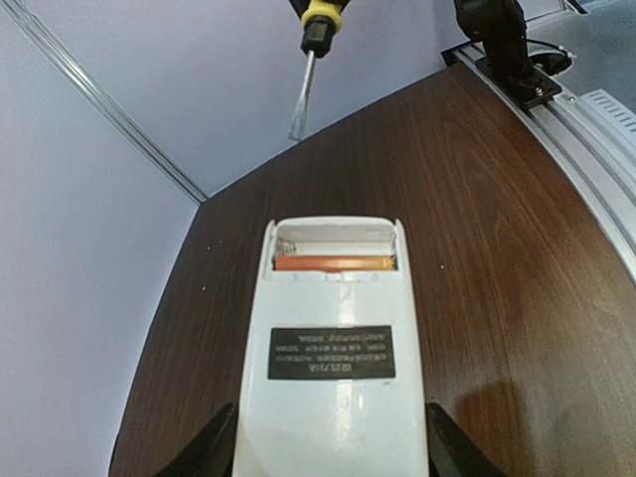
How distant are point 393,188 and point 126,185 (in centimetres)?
61.9

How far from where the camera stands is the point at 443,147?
410mm

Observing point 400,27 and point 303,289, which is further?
point 400,27

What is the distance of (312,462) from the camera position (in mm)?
74

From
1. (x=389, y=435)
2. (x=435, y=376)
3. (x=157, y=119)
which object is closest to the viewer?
(x=389, y=435)

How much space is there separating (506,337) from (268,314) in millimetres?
205

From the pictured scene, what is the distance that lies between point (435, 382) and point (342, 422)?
0.187 m

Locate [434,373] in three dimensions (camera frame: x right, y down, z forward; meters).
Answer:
(0.086, 0.100, 0.245)

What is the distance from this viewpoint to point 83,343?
475 mm

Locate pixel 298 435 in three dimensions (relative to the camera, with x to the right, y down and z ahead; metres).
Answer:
(-0.007, 0.050, 0.079)

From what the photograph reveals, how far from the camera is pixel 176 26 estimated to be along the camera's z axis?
21.80 inches

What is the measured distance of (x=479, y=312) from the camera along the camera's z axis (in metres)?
0.254

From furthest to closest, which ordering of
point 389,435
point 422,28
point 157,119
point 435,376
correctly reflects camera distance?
point 157,119 → point 422,28 → point 435,376 → point 389,435

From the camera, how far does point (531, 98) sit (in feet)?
1.157

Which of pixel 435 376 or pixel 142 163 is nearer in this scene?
pixel 435 376

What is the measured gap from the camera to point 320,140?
639 millimetres

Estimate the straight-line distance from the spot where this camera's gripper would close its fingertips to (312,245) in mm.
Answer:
66

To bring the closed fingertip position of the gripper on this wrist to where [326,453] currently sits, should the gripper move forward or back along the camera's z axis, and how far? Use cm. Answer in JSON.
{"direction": "back", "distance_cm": 1.8}

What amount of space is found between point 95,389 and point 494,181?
0.683 metres

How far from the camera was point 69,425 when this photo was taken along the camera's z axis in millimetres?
387

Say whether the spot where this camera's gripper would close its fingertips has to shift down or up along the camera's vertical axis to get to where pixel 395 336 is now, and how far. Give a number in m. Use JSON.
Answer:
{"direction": "up", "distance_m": 0.026}

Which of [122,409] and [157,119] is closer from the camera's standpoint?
[122,409]

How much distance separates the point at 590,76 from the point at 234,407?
0.533m

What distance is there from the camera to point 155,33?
1.840ft

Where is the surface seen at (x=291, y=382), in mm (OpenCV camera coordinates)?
(-10, 38, 89)

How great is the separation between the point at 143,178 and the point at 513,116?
786 mm

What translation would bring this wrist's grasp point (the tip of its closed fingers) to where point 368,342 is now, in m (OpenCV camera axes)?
(0.011, -0.025, 0.003)
